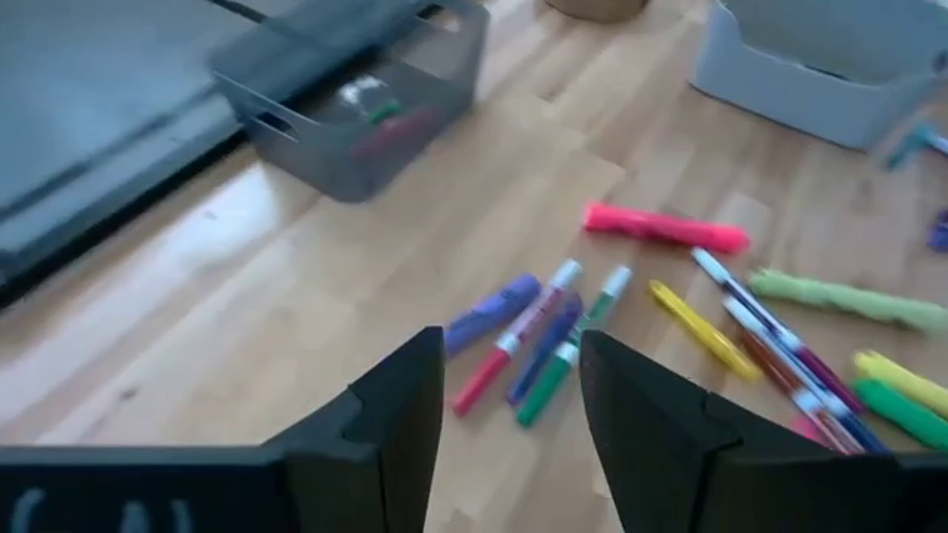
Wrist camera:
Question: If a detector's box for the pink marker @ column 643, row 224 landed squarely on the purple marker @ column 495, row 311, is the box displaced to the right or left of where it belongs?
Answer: left

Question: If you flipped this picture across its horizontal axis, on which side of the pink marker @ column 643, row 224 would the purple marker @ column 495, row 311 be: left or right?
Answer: left

